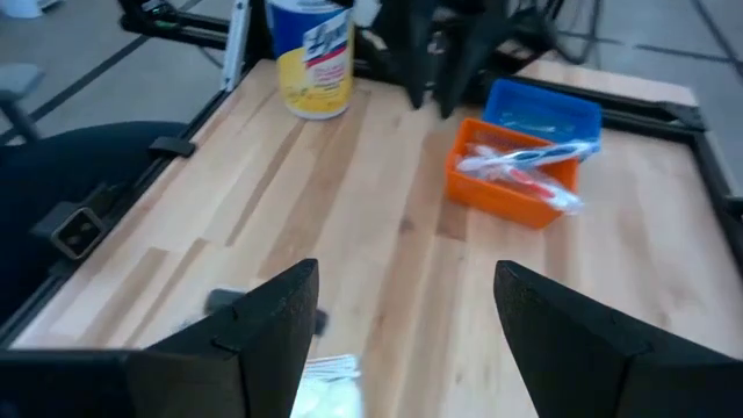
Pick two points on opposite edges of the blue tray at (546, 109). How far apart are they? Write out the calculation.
Actual span ≈ 15.8 cm
Edges: (486, 98), (600, 129)
Span in pixels = sqrt((600 - 486)^2 + (129 - 98)^2) = 118 px
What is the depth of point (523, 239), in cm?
45.6
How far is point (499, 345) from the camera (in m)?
0.375
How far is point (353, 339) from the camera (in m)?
0.370
